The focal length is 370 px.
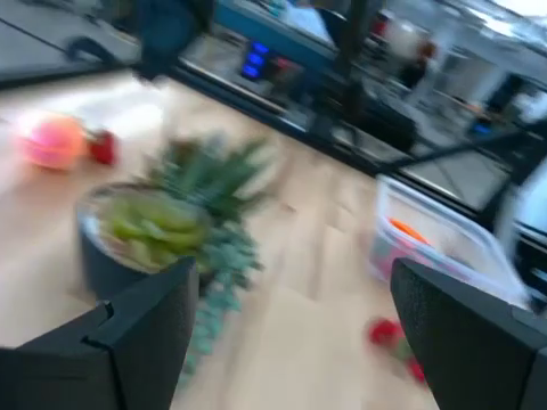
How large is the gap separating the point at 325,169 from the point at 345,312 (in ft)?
1.060

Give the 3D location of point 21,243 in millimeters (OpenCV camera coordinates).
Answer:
(-177, 27, 252)

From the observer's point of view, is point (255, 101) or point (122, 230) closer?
point (122, 230)

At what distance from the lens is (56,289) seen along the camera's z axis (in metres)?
0.234

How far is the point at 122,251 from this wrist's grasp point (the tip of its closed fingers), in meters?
0.126

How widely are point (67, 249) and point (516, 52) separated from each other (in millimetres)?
4453

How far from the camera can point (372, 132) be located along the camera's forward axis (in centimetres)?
89.3

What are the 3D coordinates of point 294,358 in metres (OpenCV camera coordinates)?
(0.015, 0.113, 0.271)

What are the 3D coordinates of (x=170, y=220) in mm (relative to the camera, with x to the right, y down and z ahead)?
(-60, 9, 213)

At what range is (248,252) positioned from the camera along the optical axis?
0.248m

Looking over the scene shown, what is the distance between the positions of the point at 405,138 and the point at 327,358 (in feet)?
2.377

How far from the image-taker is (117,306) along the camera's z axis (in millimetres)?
72

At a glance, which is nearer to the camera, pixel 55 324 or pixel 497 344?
pixel 497 344

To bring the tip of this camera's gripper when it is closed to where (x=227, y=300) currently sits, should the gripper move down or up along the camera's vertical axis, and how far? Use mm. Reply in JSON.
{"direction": "down", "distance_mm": 43}

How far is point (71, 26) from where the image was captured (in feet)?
9.827

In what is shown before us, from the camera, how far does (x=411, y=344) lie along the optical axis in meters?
0.097

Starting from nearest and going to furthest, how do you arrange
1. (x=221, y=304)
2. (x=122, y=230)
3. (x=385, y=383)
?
(x=122, y=230) → (x=221, y=304) → (x=385, y=383)

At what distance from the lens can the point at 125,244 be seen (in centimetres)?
19.7

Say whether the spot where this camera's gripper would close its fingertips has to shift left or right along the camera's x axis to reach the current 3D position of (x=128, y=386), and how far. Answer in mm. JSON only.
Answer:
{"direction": "left", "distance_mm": 32}

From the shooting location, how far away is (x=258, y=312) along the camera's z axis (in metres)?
0.293

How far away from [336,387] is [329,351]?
0.101ft

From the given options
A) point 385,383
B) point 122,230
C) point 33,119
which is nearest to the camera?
point 122,230

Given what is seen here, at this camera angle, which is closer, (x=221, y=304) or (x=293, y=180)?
(x=221, y=304)

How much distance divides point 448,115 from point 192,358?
4.042m

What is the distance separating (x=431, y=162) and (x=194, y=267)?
0.690 m

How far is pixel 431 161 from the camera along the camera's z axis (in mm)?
703

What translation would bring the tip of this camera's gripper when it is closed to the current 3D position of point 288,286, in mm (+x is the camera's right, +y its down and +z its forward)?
(7, 54, 226)
